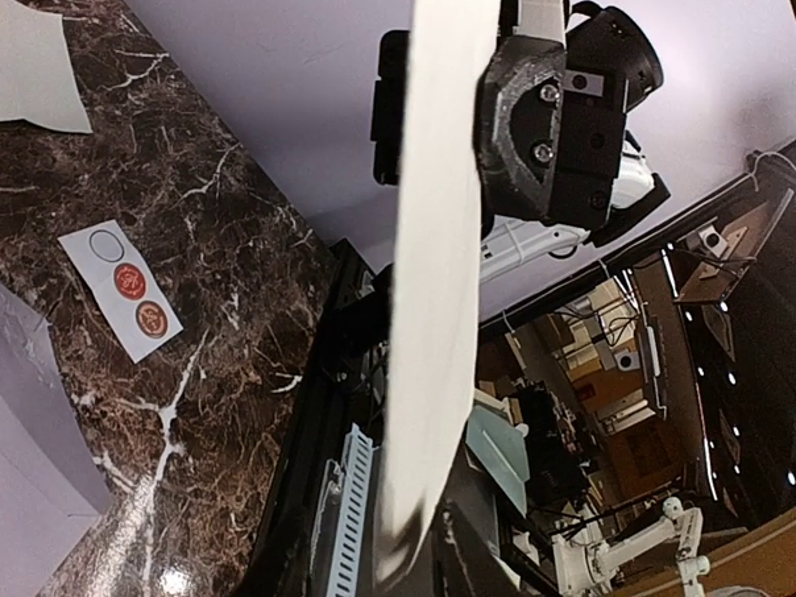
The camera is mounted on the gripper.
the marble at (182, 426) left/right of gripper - left
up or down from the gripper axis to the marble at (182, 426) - down
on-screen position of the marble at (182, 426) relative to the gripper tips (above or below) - above
